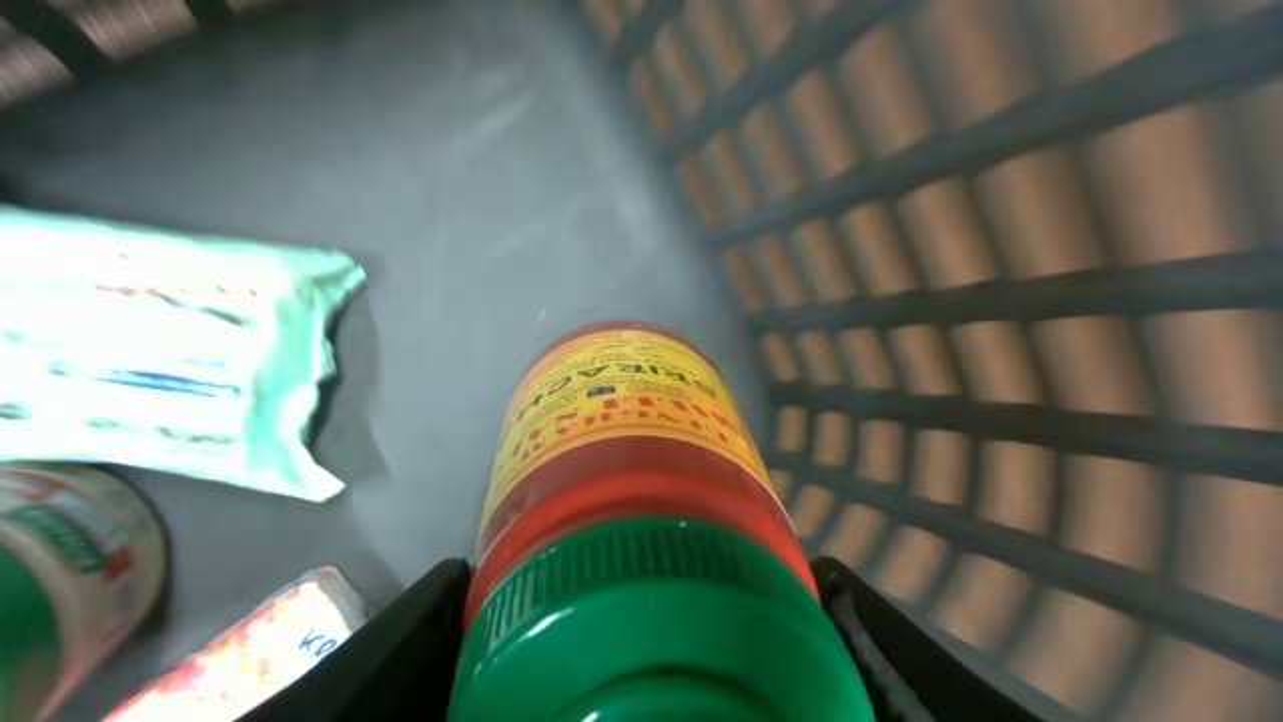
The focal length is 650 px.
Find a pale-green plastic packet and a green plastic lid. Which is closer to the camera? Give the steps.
Pale-green plastic packet: pixel (167, 353), depth: about 18.0 cm
Green plastic lid: pixel (652, 622), depth: about 6.2 cm
Depths: 6.2 < 18.0
Answer: green plastic lid
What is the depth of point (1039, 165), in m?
0.120
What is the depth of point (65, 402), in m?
0.175
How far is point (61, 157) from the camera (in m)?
0.193
